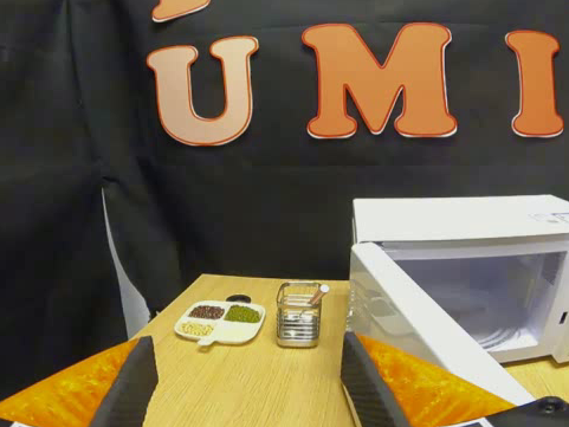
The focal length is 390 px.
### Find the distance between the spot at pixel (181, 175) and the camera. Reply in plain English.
In camera coordinates, the spot at pixel (181, 175) has a depth of 99.5 centimeters.

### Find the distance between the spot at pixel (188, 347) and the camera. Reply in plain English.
In camera coordinates, the spot at pixel (188, 347) has a depth of 60.3 centimeters.

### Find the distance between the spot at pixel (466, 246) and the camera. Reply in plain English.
In camera coordinates, the spot at pixel (466, 246) has a depth of 38.4 centimeters.

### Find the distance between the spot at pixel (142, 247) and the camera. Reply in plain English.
In camera coordinates, the spot at pixel (142, 247) has a depth of 111.6 centimeters.

